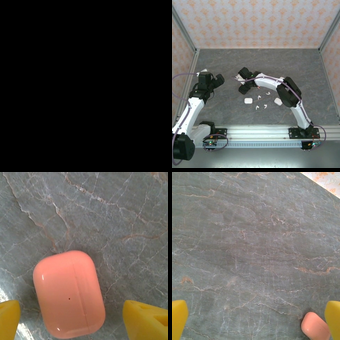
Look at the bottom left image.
Prompt: What's the range from the camera to the salmon-pink charging case at (x=69, y=294) in m? Reply in plain English.
Response: That's 0.089 metres.

Prompt: how far left right up down to get on the salmon-pink charging case at (x=69, y=294)
(in m) Reply in plain English.
Response: Shift it 0.001 metres to the left and 0.010 metres up.

